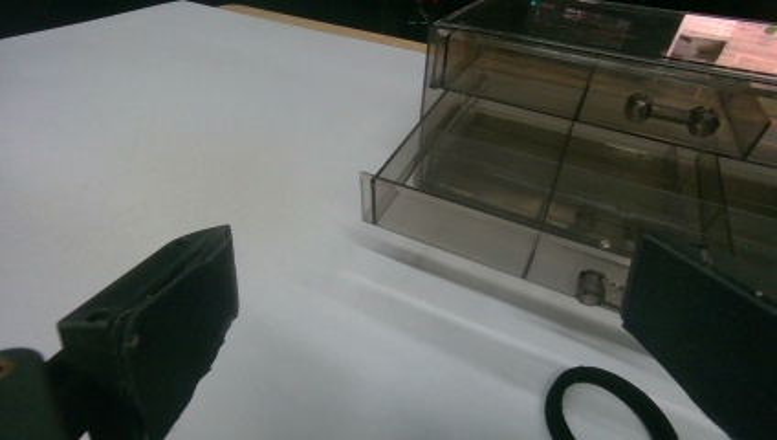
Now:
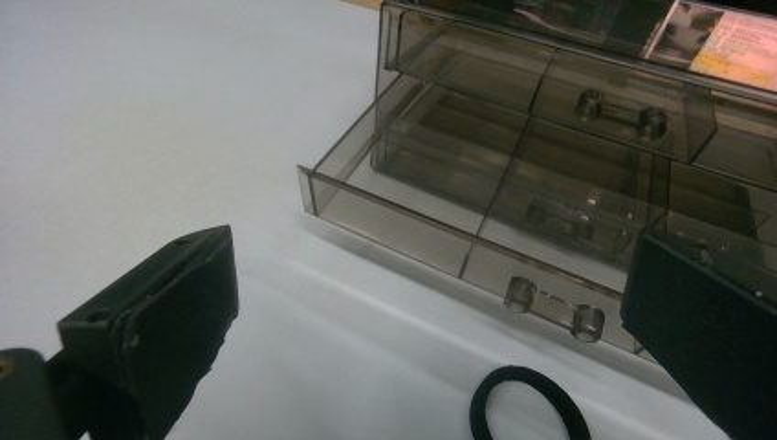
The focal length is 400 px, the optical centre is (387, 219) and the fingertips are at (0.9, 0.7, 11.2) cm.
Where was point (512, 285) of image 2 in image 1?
[582, 278]
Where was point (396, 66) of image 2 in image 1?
[442, 84]
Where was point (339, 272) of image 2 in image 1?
[395, 281]
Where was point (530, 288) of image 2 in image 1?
[601, 280]
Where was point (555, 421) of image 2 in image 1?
[635, 424]
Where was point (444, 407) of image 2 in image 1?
[515, 409]
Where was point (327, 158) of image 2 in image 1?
[387, 165]
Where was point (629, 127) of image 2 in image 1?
[681, 125]
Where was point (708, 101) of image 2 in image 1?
[756, 97]
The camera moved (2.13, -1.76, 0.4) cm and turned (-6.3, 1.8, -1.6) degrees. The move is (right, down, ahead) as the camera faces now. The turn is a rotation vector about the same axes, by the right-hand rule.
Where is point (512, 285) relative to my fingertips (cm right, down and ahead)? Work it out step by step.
In image 1: (582, 278)
Lens distortion: small
With the camera's turn undone = (582, 278) rotated by (6.3, -1.8, 1.6) degrees = (564, 238)
Parallax in x = 564 − 512 = 52 px
Pixels from centre = 564 − 387 = 177 px
Depth = (focal length × move right − pixels from centre × move ahead) ÷ parallax = (400 × 2.13 − 177 × 0.4) ÷ 52 = (852 − 70.8) ÷ 52 = 781.2 ÷ 52 = 15.0 cm
Right of the camera = (x − centre x) × depth ÷ focal length = (512 − 387) × 15.0 ÷ 400 = 4.7 cm
Down from the camera = (y − centre y) × depth ÷ focal length = (285 − 219) × 15.0 ÷ 400 = 2.5 cm
From the fingertips = (right, down, depth) − fingertips = (4.7, 2.5, 15.0) − (0.9, 0.7, 11.2) = (3.8, 1.8, 3.8) cm
Between the fingers? no
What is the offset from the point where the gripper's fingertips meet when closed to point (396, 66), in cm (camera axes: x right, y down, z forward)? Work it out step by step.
In image 1: (442, 84)
Lens distortion: small
With the camera's turn undone = (442, 84) rotated by (6.3, -1.8, 1.6) degrees = (436, 35)
Parallax in x = 436 − 396 = 40 px
Pixels from centre = 436 − 387 = 49 px
Depth = (focal length × move right − pixels from centre × move ahead) ÷ parallax = (400 × 2.13 − 49 × 0.4) ÷ 40 = (852 − 19.6) ÷ 40 = 832.4 ÷ 40 = 20.8 cm
Right of the camera = (x − centre x) × depth ÷ focal length = (396 − 387) × 20.8 ÷ 400 = 0.5 cm
Down from the camera = (y − centre y) × depth ÷ focal length = (66 − 219) × 20.8 ÷ 400 = -8.0 cm
From the fingertips = (right, down, depth) − fingertips = (0.5, -8.0, 20.8) − (0.9, 0.7, 11.2) = (-0.4, -8.7, 9.6) cm
Between the fingers? no
